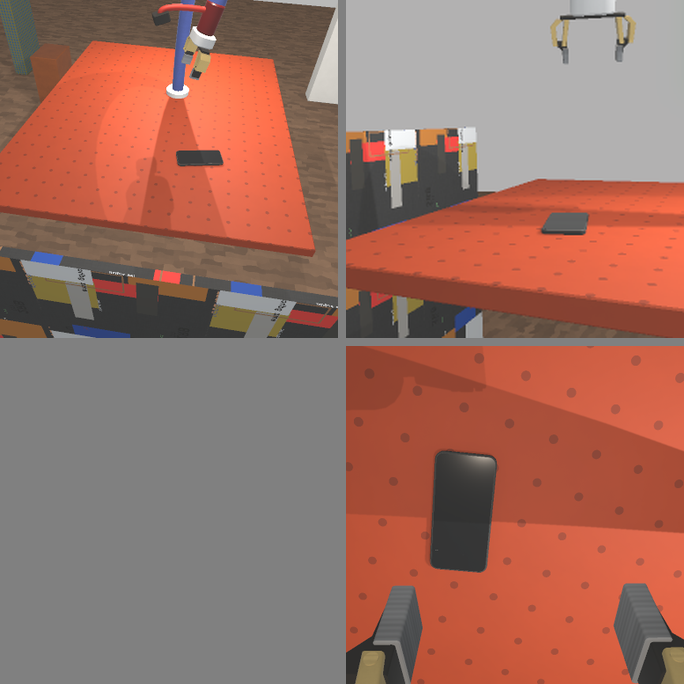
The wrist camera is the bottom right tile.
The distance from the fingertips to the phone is 10.7 in.
